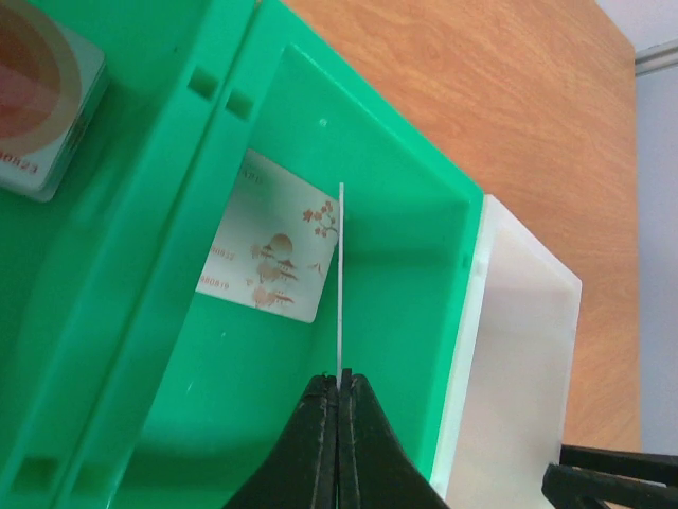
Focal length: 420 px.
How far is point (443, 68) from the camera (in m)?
0.30
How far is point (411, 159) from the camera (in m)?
0.15
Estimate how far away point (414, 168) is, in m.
0.16
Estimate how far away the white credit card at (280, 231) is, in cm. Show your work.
True span ≈ 6.3 cm
Endpoints: (254, 307), (298, 179)
Apparent span = √((298 - 254)² + (307 - 179)²) = 135 px
Distance = focal length · true span / apparent span = 420 · 6.3 / 135 = 19.6 cm
